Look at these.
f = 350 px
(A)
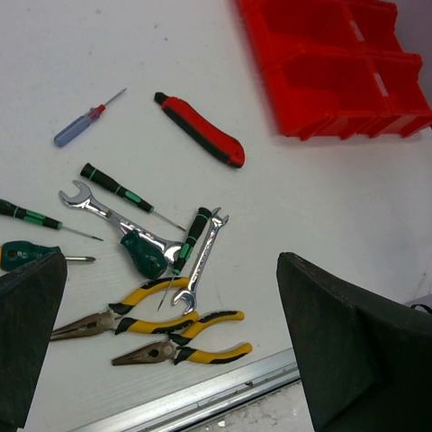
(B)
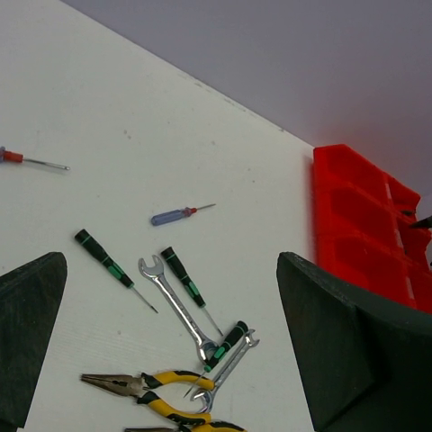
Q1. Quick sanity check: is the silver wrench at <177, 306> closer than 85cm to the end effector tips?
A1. yep

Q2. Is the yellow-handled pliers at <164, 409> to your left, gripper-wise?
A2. yep

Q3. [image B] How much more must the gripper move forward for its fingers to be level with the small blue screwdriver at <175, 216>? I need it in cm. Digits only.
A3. 26.5

